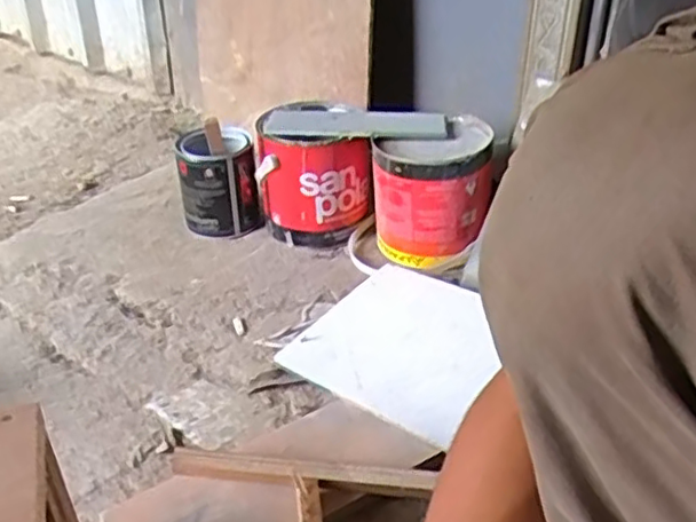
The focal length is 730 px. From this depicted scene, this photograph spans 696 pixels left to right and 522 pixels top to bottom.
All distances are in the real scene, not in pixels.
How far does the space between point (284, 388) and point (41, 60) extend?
145.2 cm

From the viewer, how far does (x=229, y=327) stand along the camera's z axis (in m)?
0.86

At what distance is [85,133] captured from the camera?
149.6 centimetres

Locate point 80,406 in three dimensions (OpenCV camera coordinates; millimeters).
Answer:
(-273, 149, 746)

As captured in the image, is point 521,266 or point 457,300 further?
point 457,300

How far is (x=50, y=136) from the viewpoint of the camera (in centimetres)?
148.7

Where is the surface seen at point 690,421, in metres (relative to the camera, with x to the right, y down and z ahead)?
(0.098, 0.046, 0.209)

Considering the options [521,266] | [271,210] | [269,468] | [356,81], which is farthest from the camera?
[356,81]

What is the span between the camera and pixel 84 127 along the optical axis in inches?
60.04

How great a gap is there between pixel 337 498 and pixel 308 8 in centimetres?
82.5

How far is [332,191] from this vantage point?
0.98m

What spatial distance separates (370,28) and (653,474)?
956mm

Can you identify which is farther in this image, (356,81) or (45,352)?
(356,81)

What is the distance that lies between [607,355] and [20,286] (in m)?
0.86

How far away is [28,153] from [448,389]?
3.428 feet

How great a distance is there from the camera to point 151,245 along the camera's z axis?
1041mm

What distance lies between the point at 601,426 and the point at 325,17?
1.03 meters

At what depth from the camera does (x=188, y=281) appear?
37.16 inches

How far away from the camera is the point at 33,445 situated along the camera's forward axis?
1.341 ft

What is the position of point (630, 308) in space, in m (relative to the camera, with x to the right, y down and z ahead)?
(0.076, 0.013, 0.197)

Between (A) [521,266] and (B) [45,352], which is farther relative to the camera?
(B) [45,352]

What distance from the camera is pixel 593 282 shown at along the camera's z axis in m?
0.20

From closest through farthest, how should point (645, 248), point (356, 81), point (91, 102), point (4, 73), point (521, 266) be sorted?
point (645, 248) < point (521, 266) < point (356, 81) < point (91, 102) < point (4, 73)
